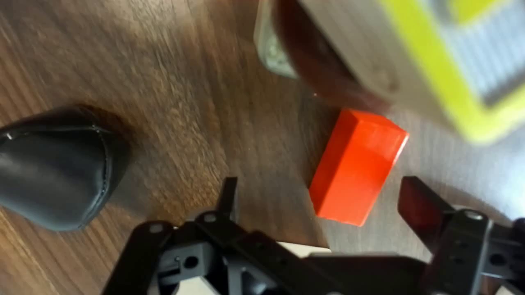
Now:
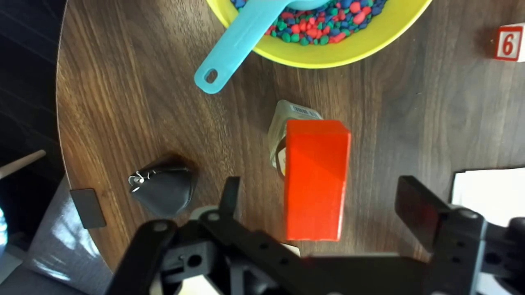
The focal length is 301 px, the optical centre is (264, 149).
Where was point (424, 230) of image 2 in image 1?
on the gripper
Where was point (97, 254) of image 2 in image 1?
hidden
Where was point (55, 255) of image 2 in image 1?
hidden
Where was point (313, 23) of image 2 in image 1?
out of view
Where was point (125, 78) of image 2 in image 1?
out of view
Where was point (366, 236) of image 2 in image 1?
hidden
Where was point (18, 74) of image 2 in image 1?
out of view
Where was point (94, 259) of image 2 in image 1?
hidden
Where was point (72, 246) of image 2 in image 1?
hidden
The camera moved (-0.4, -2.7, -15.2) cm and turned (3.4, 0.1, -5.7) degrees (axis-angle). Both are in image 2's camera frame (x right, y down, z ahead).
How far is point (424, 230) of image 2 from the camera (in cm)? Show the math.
Match in image 1: it moves with the camera, so can't triangulate
Depth by eye ≈ 13.4 cm
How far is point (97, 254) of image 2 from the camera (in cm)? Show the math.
Match in image 1: hidden, so can't triangulate
Depth by eye ≈ 111.7 cm
